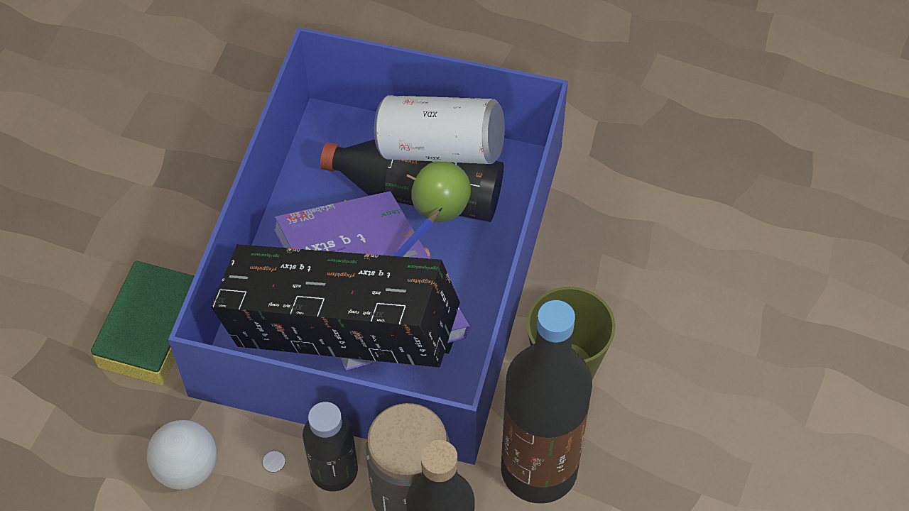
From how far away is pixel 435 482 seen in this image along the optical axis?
1211 millimetres

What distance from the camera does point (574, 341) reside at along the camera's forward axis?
4.953 ft

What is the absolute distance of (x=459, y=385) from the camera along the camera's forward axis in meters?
1.49

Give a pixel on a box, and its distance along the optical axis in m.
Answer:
(338, 304), 1.348 m

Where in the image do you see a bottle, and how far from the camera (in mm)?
(545, 410), 1262 mm

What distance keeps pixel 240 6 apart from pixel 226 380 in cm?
54.0

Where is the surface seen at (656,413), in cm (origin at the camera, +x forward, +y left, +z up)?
(147.7, -20.3, -15.9)

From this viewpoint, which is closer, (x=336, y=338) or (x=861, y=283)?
(x=336, y=338)

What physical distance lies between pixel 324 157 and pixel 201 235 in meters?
0.16

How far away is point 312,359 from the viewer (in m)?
1.51

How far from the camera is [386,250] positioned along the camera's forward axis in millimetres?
1498

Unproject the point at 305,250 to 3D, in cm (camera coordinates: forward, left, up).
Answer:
(139.7, 14.2, 0.5)

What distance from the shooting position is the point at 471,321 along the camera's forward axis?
5.021 ft

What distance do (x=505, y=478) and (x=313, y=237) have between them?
0.31m

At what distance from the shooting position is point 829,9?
1.76 m

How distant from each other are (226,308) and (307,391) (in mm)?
111

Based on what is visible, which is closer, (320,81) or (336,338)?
(336,338)

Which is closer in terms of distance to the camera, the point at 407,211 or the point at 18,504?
the point at 18,504

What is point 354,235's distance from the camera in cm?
150.4
